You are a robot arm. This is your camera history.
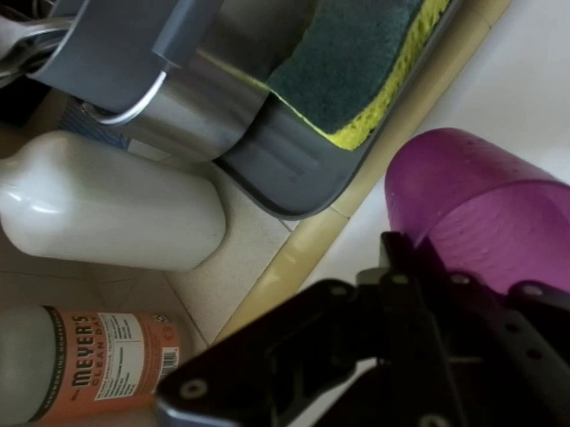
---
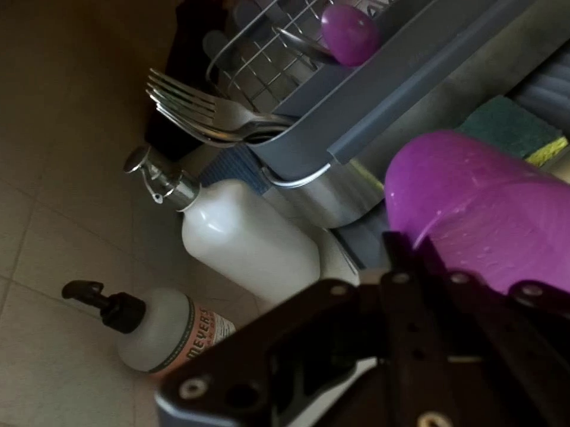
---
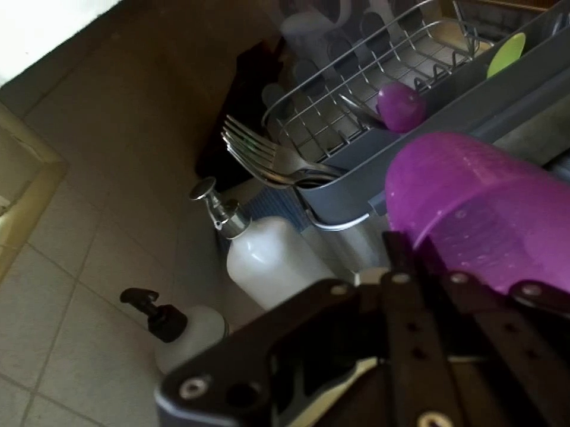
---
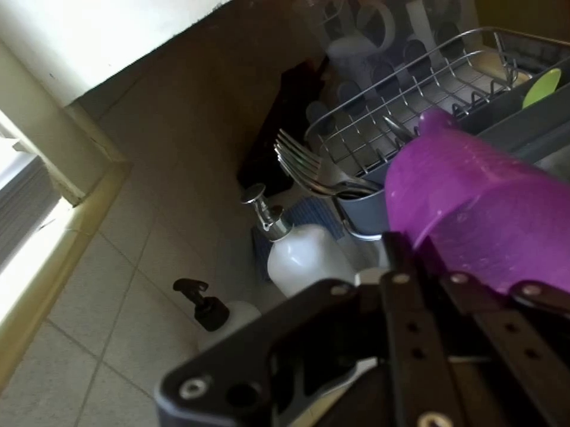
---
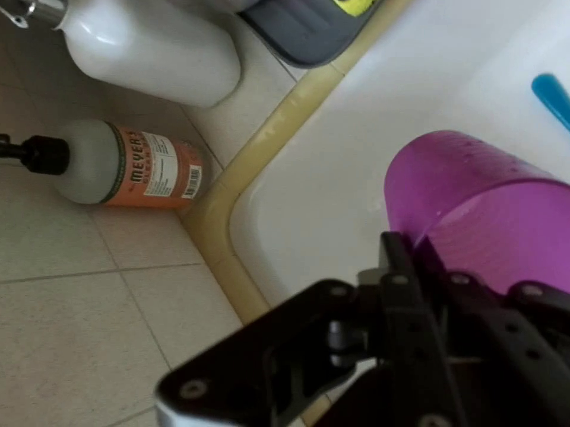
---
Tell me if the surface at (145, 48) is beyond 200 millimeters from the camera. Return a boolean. true
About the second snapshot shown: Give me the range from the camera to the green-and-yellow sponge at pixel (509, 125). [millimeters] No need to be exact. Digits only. 305
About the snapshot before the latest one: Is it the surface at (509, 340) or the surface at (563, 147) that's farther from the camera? surface at (563, 147)
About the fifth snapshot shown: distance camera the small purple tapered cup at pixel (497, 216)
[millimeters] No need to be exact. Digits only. 194
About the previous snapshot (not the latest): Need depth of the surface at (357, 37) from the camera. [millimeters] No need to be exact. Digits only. 843
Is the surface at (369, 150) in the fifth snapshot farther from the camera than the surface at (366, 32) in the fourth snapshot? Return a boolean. false
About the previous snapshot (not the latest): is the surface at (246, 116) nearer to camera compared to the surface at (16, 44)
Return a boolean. false
